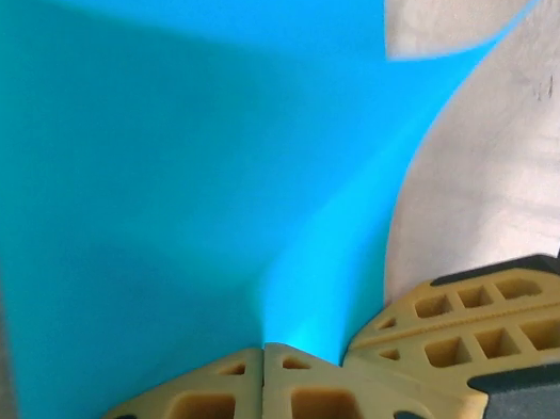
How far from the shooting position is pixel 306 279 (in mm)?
99

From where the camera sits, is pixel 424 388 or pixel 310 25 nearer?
pixel 310 25

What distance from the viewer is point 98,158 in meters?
0.055

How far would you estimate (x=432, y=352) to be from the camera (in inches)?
4.49

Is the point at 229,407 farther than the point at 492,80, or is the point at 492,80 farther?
the point at 492,80

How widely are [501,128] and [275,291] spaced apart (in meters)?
0.134

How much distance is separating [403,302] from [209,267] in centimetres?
8.0

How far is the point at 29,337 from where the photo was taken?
0.178 ft

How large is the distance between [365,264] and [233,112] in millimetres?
67

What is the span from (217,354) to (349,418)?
28mm

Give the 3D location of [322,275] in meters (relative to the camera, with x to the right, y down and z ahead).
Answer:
(0.011, 0.016, 0.104)

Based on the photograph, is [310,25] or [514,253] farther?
[514,253]

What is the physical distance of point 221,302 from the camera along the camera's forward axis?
80 millimetres

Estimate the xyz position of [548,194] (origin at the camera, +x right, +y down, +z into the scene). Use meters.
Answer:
(0.168, -0.009, 0.268)

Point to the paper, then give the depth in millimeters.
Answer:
[176, 172], 65 millimeters

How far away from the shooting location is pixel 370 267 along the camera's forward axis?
0.122 metres

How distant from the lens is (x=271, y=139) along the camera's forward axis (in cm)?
7.9

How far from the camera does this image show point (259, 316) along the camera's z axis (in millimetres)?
90
